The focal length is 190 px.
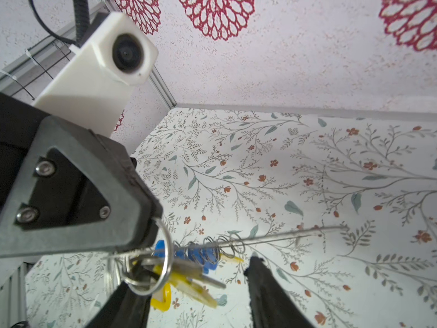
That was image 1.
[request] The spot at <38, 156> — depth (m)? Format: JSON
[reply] {"value_m": 0.081}
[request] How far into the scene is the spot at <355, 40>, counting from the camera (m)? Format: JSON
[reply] {"value_m": 0.342}
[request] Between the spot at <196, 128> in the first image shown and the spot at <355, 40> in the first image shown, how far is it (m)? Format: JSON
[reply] {"value_m": 0.407}
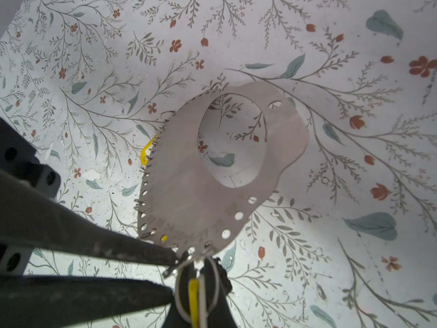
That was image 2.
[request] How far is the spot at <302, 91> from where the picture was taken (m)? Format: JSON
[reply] {"value_m": 0.186}
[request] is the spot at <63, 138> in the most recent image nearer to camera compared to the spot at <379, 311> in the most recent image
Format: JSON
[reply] {"value": false}
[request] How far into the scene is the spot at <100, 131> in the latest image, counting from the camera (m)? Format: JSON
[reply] {"value_m": 0.243}
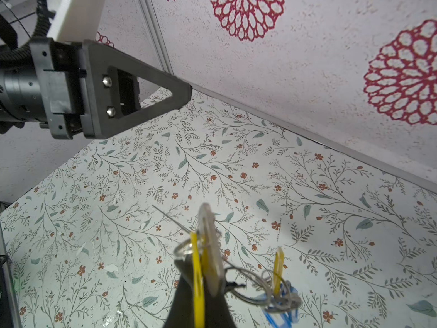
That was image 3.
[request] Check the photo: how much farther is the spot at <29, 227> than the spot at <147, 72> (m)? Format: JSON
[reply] {"value_m": 0.318}
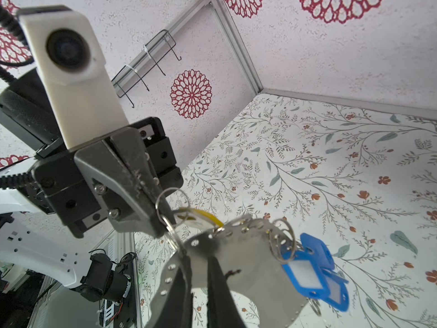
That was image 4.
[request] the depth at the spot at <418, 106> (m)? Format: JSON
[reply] {"value_m": 0.420}
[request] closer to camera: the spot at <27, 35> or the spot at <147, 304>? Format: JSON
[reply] {"value": "spot at <27, 35>"}
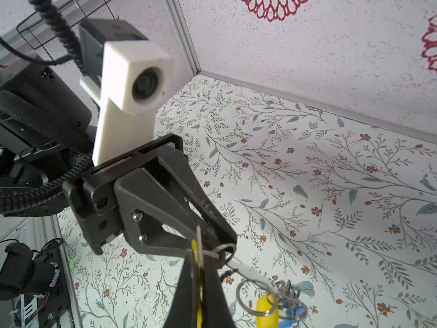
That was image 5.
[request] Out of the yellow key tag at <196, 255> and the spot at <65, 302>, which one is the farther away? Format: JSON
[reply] {"value": "spot at <65, 302>"}
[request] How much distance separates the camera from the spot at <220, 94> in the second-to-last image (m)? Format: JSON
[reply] {"value_m": 0.769}
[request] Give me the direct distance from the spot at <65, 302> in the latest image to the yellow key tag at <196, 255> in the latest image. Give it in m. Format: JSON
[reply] {"value_m": 0.504}
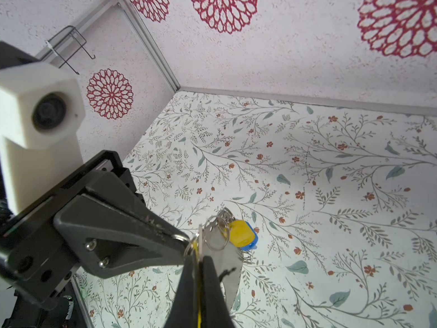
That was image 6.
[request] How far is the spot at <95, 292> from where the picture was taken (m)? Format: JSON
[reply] {"value_m": 0.453}
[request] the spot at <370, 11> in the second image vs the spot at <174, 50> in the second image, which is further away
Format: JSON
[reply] {"value": "spot at <174, 50> in the second image"}
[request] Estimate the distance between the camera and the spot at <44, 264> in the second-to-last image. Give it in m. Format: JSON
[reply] {"value_m": 0.409}
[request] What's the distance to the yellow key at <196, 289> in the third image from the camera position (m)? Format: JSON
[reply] {"value_m": 0.070}
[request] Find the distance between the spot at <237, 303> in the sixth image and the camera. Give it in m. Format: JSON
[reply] {"value_m": 0.341}
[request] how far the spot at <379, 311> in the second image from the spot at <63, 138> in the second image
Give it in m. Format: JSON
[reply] {"value_m": 0.396}
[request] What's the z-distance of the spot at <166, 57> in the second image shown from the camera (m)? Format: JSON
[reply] {"value_m": 0.231}
